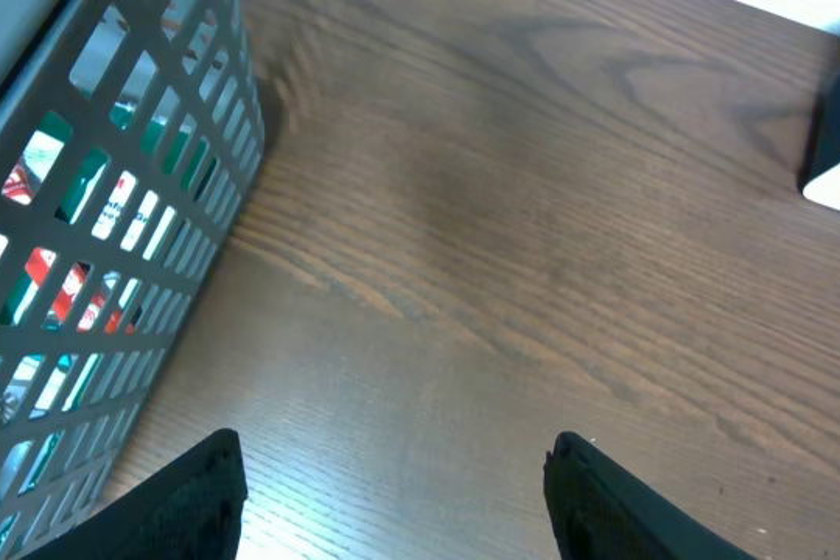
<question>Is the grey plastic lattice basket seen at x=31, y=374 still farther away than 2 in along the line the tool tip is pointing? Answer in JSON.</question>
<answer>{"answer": true}</answer>
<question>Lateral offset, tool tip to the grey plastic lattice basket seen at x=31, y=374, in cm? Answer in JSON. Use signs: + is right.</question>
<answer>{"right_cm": -13.3}</answer>
